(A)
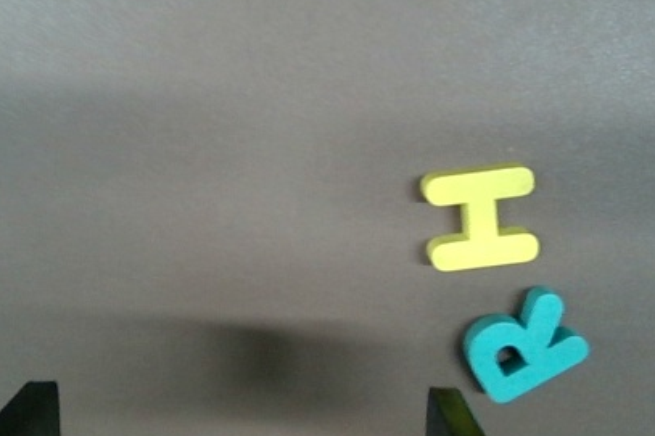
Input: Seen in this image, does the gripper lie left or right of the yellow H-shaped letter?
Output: left
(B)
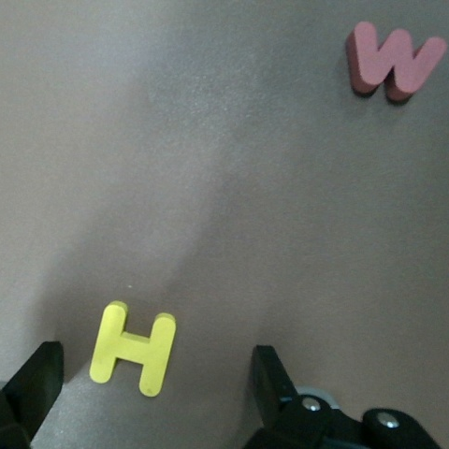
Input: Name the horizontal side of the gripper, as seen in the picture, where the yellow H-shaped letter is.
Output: left
